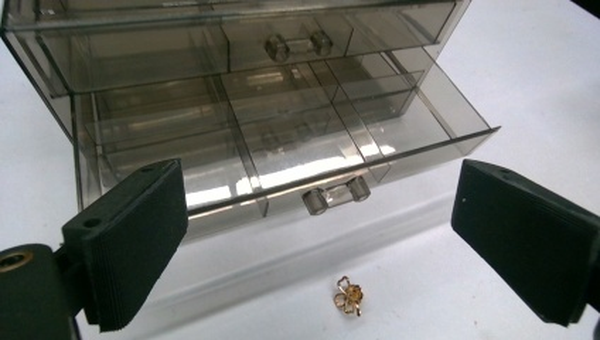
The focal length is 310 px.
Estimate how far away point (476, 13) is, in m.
0.413
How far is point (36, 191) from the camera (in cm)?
18.1
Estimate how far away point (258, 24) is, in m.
0.146
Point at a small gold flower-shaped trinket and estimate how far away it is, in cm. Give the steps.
Pixel: (348, 295)
Opposite edges: (345, 313), (350, 284)
Apparent span = √((350 - 345)² + (313 - 284)²) = 29 px
Physical span ≈ 1.6 cm
Distance = focal length × physical span / apparent span = 310 × 1.6 / 29 = 17.1 cm
